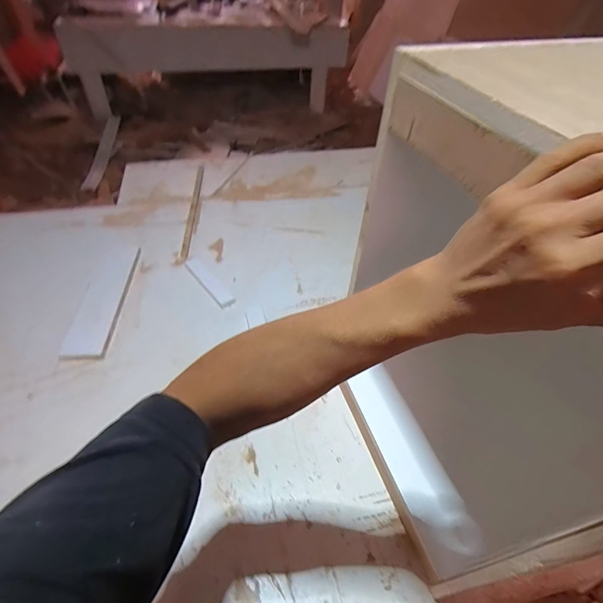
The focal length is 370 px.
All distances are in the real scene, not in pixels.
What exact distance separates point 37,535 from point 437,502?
1.766 feet

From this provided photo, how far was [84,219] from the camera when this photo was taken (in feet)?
3.704

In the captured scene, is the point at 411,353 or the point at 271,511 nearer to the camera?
the point at 271,511

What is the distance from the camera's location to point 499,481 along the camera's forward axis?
0.783 meters

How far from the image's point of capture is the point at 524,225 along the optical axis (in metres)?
0.199

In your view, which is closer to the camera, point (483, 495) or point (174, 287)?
point (483, 495)

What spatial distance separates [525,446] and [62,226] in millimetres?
1358

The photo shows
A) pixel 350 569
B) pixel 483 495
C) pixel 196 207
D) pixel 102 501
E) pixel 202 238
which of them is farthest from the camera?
pixel 196 207

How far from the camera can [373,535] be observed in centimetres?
58.5

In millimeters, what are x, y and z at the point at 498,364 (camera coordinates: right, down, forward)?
(447, 144, 829)

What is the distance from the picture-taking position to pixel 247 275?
1001mm

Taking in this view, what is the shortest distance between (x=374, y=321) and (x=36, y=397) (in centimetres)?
76.9

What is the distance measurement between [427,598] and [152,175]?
1.353 m

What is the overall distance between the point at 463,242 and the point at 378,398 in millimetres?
490

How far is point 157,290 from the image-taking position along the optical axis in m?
0.942

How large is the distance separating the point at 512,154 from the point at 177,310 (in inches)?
31.17

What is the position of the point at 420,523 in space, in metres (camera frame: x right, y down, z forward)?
(0.182, 0.341, 0.549)

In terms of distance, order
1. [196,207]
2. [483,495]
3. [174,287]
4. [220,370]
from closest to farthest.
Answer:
[220,370]
[483,495]
[174,287]
[196,207]

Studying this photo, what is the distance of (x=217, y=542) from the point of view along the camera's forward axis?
0.571 m

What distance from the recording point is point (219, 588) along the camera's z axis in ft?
1.760

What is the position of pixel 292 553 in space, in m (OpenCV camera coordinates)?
(-0.015, 0.407, 0.574)

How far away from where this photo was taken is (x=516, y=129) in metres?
0.265

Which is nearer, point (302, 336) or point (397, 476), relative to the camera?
point (302, 336)
